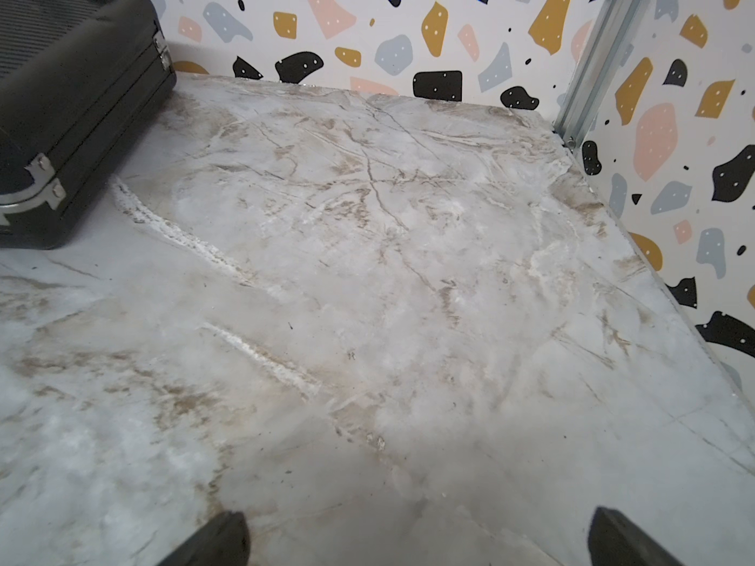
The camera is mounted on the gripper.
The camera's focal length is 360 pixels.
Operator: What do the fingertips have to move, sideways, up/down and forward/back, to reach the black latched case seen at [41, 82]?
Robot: 18.8 centimetres to the left, 10.7 centimetres up, 14.4 centimetres forward
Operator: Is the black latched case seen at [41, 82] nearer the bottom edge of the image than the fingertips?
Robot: no
